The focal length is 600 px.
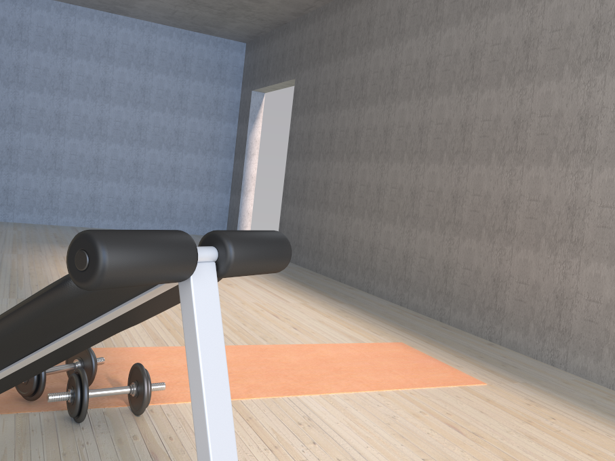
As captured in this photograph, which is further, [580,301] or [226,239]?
[580,301]

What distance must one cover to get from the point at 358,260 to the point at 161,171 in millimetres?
3919

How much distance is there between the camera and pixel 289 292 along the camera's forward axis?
4.75m

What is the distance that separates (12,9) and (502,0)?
234 inches

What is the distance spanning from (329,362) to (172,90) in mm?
6088

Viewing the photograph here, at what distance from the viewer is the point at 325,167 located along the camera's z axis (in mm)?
6024

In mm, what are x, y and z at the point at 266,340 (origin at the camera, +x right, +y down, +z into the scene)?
(-221, 589, 3230)

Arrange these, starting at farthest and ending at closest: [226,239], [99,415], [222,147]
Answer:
1. [222,147]
2. [99,415]
3. [226,239]

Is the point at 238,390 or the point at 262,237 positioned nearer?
the point at 262,237

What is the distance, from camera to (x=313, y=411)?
2.29 meters

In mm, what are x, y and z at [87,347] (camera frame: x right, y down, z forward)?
(-496, 263, 1368)

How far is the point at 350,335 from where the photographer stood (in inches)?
139

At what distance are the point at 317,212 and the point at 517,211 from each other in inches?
107

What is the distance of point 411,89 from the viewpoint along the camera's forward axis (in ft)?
15.6

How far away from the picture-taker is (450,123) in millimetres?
4295

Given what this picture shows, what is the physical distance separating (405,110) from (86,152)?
4.67 metres

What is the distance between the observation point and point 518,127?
3697mm

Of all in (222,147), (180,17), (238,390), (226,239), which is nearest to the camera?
(226,239)

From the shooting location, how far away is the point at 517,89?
3.72 m

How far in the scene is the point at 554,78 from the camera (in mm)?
3462

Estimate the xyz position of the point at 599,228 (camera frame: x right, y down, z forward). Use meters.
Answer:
(1.54, -0.01, 3.13)

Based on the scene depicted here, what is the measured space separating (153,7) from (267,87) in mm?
1652

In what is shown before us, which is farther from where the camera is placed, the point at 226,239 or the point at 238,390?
the point at 238,390
